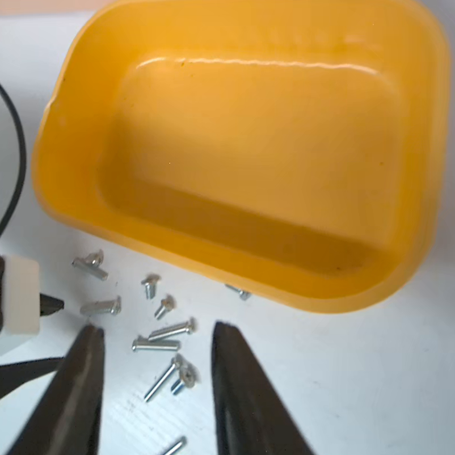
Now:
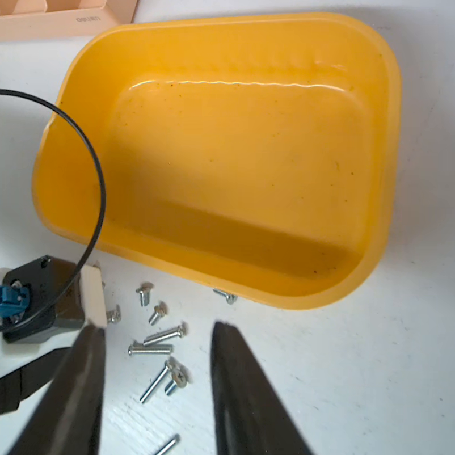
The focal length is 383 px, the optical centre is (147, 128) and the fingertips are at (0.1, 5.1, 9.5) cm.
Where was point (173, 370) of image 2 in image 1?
[181, 369]
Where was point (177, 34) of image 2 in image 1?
[190, 7]
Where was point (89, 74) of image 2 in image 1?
[93, 50]
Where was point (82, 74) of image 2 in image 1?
[86, 49]
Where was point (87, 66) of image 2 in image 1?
[92, 41]
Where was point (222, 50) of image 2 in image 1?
[239, 25]
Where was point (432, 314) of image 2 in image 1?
out of view
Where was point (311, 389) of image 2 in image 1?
[331, 396]
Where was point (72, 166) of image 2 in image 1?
[74, 149]
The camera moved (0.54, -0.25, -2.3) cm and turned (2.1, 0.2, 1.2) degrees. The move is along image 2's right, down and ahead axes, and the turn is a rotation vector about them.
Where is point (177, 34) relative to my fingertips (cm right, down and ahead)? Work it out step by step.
Match in image 1: (190, 7)
Lens distortion: small, but non-square pixels can throw off triangulation
Depth by eye ≈ 29.7 cm
Right of the camera ≈ 2.4 cm
Down from the camera ≈ -6.8 cm
Offset = (right, down, depth) - fingertips = (2.4, -6.8, 29.7) - (0.1, 5.1, 9.5) = (2.3, -11.9, 20.2) cm
Between the fingers? no
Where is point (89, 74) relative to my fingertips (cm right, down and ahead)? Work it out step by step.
Match in image 1: (93, 50)
Lens distortion: small
With the camera's turn undone = (93, 50) rotated by (-2.1, -0.2, -1.2) degrees = (91, 66)
Disparity in y = 66 - 74 = -8 px, too small to triangulate
Depth by eye ≈ 34.1 cm
Right of the camera ≈ -5.2 cm
Down from the camera ≈ -4.5 cm
Offset = (right, down, depth) - fingertips = (-5.2, -4.5, 34.1) - (0.1, 5.1, 9.5) = (-5.3, -9.6, 24.6) cm
Between the fingers? no
